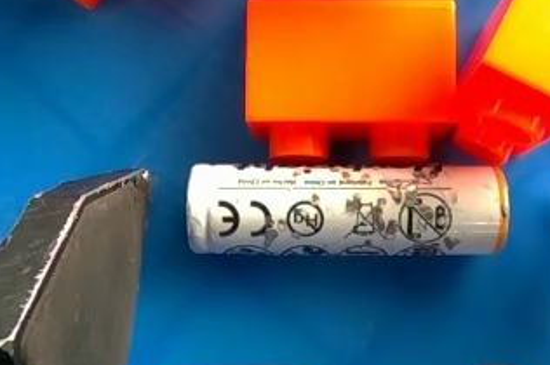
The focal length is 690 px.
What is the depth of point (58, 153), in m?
0.116
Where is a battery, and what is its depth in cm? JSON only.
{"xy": [350, 211], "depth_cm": 10.0}
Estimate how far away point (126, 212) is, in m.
0.092
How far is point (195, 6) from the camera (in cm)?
12.0
